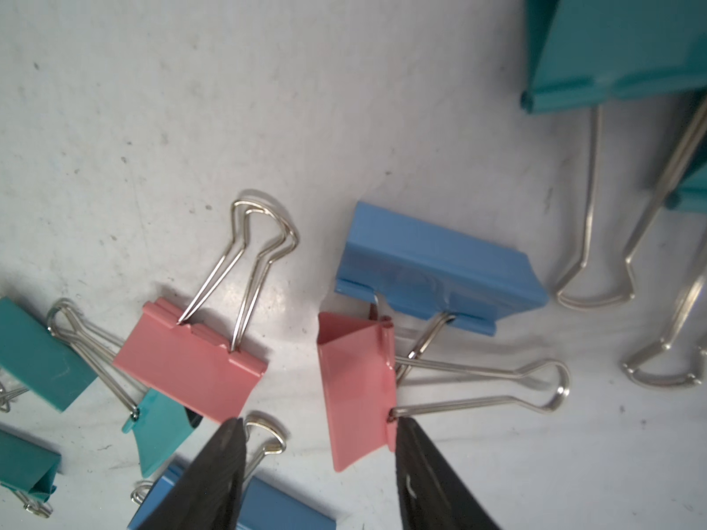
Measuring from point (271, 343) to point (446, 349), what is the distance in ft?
0.21

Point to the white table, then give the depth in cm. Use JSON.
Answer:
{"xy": [137, 115], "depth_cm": 8.3}

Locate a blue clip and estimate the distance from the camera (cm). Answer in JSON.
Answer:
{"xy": [440, 270], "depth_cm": 8.1}

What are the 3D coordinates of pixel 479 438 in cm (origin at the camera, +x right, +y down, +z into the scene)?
(4.9, 6.4, 12.3)

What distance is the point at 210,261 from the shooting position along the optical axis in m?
0.10

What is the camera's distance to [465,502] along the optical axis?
0.07 m

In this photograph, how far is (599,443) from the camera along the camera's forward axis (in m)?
0.12

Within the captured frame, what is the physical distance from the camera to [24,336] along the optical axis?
0.11 m

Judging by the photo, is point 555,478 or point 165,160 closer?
point 165,160

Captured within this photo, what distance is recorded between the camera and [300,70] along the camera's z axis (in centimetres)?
7.7

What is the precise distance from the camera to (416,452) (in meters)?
0.08

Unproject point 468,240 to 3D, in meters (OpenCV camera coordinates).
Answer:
(0.032, -0.007, 0.090)

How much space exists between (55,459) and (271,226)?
0.659 feet

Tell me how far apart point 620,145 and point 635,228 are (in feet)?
0.07

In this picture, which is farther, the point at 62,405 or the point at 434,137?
the point at 62,405

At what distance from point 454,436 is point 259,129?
0.416 ft

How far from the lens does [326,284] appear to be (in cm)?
10.2

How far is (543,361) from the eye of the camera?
0.350 feet
